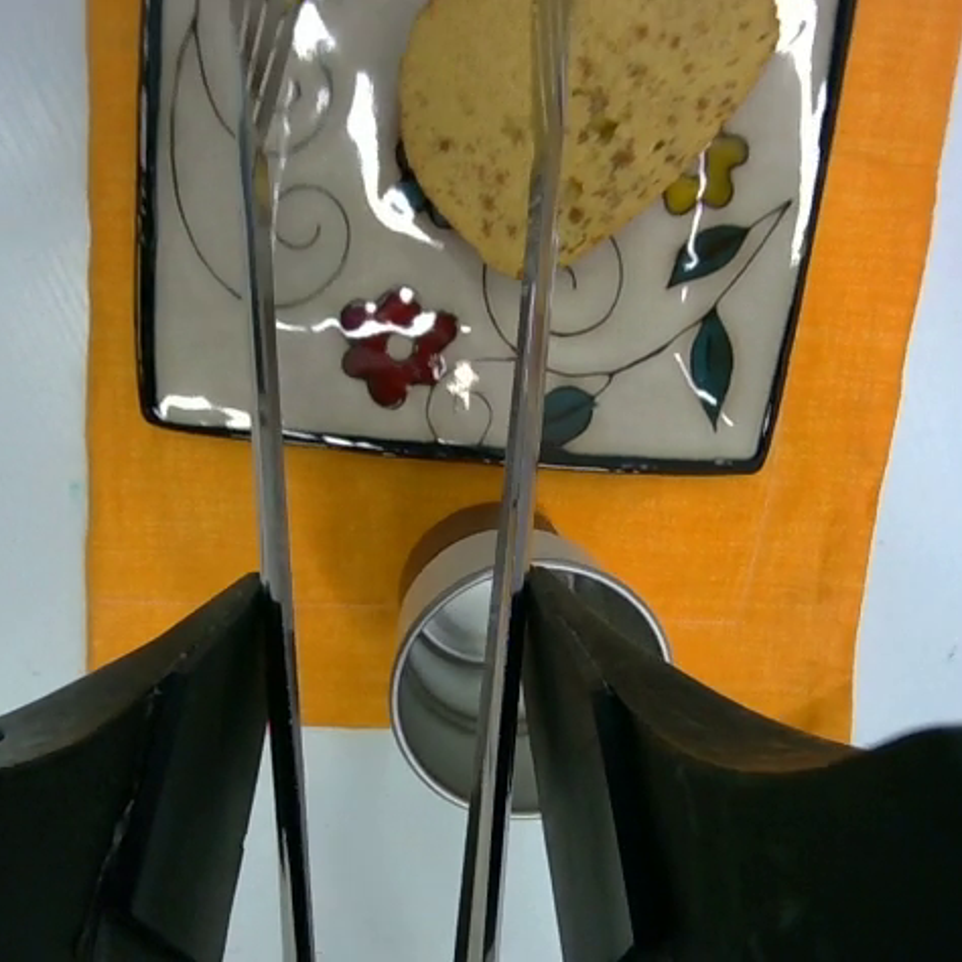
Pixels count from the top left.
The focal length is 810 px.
How far does the TCP still need to travel forward to reach the level of the bread located at (585, 110)?
Options: 23.1 centimetres | 15.0 centimetres
15.0 centimetres
To center the gripper on the bread located at (585, 110), go left or right?
Options: right | left
right
